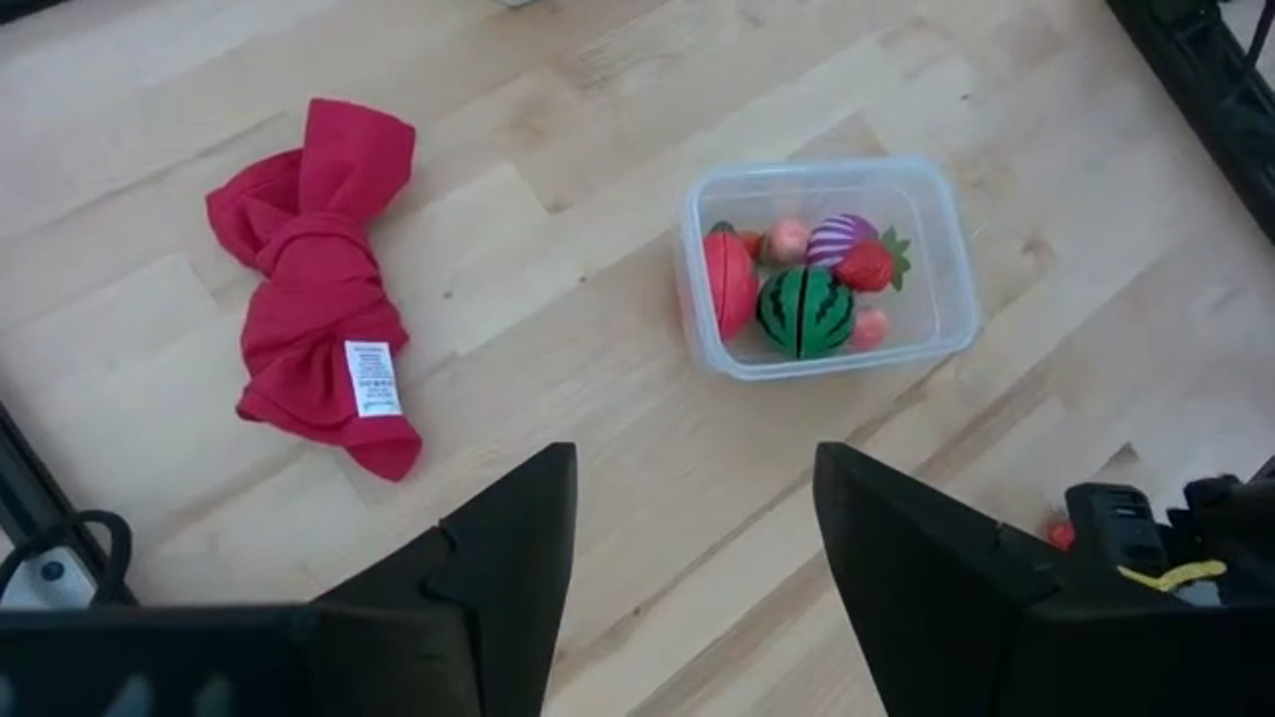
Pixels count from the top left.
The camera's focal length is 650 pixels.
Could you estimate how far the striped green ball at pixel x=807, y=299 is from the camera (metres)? Approximately 0.388m.
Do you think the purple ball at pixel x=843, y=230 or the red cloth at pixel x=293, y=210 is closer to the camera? The nearer one is the red cloth.
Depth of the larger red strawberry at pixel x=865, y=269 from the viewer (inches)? It's about 15.6in away.
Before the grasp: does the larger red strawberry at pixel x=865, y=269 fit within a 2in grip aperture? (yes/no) Yes
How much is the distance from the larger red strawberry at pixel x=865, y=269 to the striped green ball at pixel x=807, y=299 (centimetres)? Estimated: 4.3cm.
